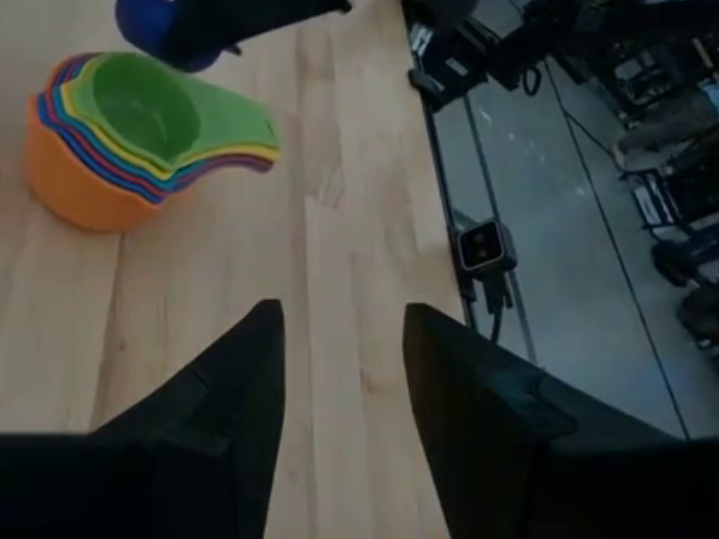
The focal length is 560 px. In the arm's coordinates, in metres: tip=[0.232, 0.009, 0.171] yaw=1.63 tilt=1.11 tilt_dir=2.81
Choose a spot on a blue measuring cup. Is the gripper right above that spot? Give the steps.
Blue measuring cup: pixel (142, 6)
Going straight down, the gripper lands at: (51, 494)
Error right in the picture ≈ -0.043 m, after correcting for the viewing angle (in raw pixels, the point is right of the landing spot)
Error up in the picture ≈ 0.168 m
Picture right, in the arm's axes = (cos(yaw), sin(yaw)) = (cos(1.63), sin(1.63)) = (-0.059, 0.998)
Picture up, in the arm's axes = (-sin(yaw), cos(yaw)) = (-0.998, -0.059)
Move = error right × picture right + error up × picture up = -0.043 × (-0.059, 0.998) + 0.168 × (-0.998, -0.059) = (-0.165, -0.053) m
New position = tip + move = (0.232, 0.009) + (-0.165, -0.053) = (0.067, -0.044) m
Length of the move = √((-0.165)² + (-0.053)²) = 0.173 m
Lined up (within 0.02 m)? 0.173 ≥ 0.02, so no
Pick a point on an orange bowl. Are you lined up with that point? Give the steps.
Orange bowl: pixel (88, 202)
Going straight down, the gripper lands at: (51, 494)
Error right in the picture ≈ -0.025 m, after correcting for the viewing angle (in raw pixels, the point is right of the landing spot)
Error up in the picture ≈ 0.124 m
Picture right, in the arm's axes = (cos(yaw), sin(yaw)) = (cos(1.63), sin(1.63)) = (-0.059, 0.998)
Picture up, in the arm's axes = (-sin(yaw), cos(yaw)) = (-0.998, -0.059)
Move = error right × picture right + error up × picture up = -0.025 × (-0.059, 0.998) + 0.124 × (-0.998, -0.059) = (-0.122, -0.032) m
New position = tip + move = (0.232, 0.009) + (-0.122, -0.032) = (0.110, -0.023) m
Length of the move = √((-0.122)² + (-0.032)²) = 0.126 m
Lined up (within 0.02 m)? 0.126 ≥ 0.02, so no
